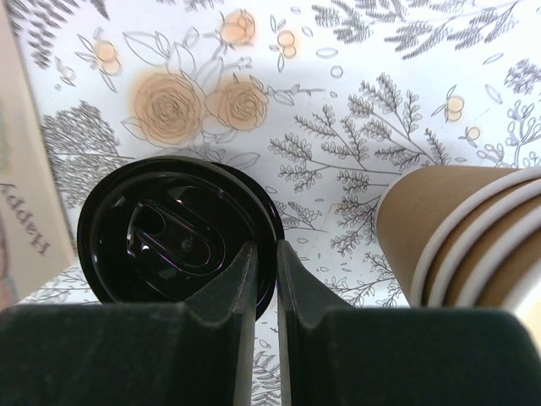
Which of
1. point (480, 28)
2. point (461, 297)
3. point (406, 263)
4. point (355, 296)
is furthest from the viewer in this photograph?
point (355, 296)

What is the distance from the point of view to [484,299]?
8.1cm

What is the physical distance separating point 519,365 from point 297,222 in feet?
0.564

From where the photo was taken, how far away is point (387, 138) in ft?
0.622

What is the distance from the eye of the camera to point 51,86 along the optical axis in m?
0.183

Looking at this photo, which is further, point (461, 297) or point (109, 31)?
point (109, 31)

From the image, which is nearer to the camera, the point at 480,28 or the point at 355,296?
the point at 480,28

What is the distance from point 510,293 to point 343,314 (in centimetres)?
6.0

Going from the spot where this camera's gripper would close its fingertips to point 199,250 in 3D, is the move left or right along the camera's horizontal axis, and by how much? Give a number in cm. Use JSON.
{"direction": "left", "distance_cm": 3.2}

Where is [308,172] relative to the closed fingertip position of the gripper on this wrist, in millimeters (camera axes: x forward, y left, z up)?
(45, -23, 39)

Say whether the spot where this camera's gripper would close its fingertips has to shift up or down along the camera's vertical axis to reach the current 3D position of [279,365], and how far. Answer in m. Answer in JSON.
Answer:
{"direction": "down", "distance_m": 0.090}

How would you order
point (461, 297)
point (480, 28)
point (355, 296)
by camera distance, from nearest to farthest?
1. point (461, 297)
2. point (480, 28)
3. point (355, 296)

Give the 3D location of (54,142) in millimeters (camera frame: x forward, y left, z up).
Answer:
(190, 125, 37)

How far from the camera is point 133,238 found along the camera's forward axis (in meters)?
0.157

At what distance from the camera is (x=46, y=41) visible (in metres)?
0.177

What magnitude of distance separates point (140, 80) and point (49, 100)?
0.176 feet

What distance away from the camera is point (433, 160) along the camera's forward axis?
7.58 inches

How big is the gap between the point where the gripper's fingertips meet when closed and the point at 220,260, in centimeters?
2.4

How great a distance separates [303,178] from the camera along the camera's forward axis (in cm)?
19.5

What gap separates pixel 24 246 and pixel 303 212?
15.0 cm

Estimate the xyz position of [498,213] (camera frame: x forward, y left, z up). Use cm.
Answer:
(9.2, -6.4, -0.2)

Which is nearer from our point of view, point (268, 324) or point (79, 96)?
point (79, 96)

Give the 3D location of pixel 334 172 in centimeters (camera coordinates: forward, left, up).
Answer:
(19.5, -3.7, 2.0)

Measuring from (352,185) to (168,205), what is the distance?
106 mm

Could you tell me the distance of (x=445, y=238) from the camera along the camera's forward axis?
106 millimetres

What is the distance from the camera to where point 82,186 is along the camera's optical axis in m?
0.197

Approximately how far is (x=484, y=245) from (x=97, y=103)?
0.195 metres
